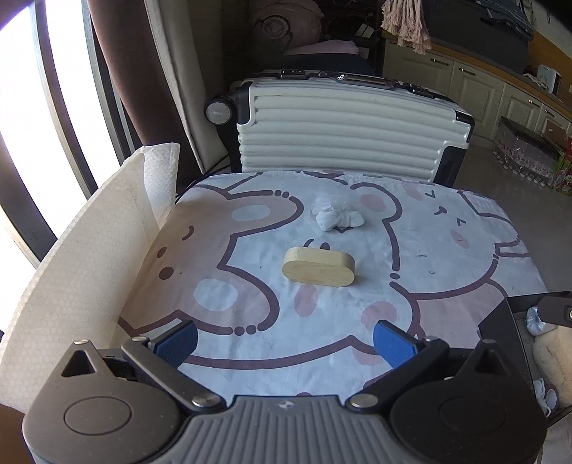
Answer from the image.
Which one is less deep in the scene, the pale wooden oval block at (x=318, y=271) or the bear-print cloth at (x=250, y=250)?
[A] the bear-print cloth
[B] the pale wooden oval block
B
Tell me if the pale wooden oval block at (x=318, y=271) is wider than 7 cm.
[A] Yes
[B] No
B
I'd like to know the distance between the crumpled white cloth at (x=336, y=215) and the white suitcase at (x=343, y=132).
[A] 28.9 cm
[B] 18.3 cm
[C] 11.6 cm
B
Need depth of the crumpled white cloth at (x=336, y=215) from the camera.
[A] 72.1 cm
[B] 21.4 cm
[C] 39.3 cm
C
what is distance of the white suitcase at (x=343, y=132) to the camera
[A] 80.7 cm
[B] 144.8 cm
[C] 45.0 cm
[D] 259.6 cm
C
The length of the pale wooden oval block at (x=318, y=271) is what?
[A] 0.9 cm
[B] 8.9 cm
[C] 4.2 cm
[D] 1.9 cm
B
